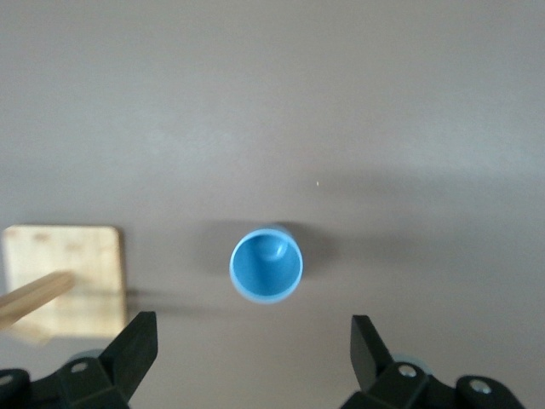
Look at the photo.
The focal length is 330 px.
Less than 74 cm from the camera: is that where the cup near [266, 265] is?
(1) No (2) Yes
(2)
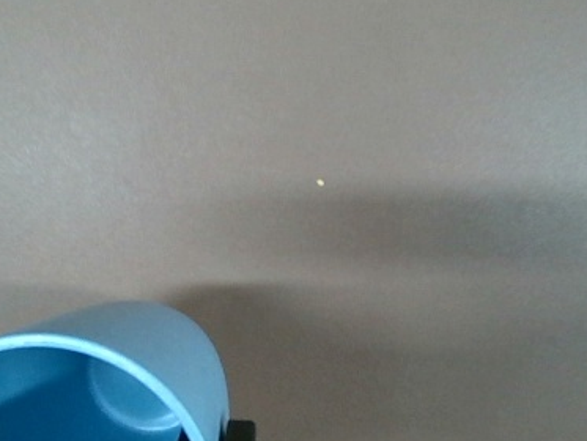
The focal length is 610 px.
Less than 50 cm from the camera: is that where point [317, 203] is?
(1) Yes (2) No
(1)
